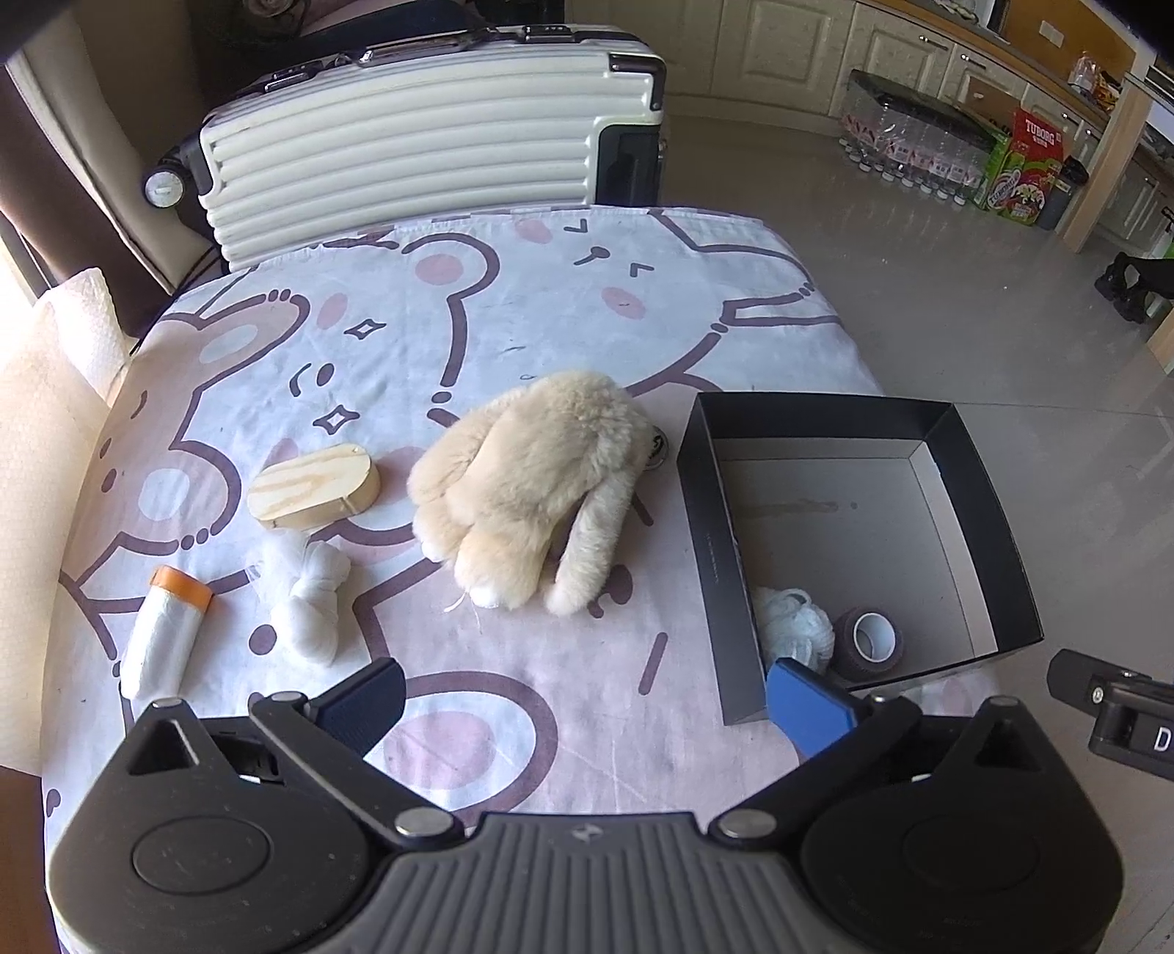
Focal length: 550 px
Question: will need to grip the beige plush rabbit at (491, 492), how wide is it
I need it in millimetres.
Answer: Close to 142 mm.

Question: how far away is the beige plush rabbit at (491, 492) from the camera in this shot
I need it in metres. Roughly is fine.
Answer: Roughly 0.28 m from the viewpoint.

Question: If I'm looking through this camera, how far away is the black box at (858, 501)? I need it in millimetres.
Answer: Close to 354 mm.

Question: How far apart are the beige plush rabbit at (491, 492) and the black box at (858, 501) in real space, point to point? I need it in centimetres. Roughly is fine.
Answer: About 25 cm, straight-line.

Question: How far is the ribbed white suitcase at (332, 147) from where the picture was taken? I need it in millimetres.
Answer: It's 387 mm away.

